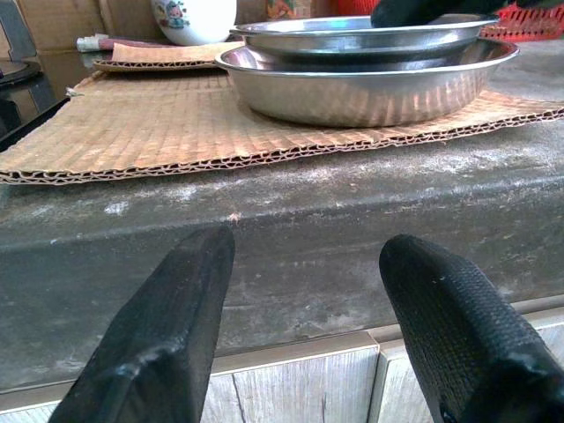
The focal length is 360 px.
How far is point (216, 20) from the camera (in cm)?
47.6
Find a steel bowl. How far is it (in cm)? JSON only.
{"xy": [344, 97], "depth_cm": 16.2}
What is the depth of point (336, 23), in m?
0.259
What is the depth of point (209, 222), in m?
0.127
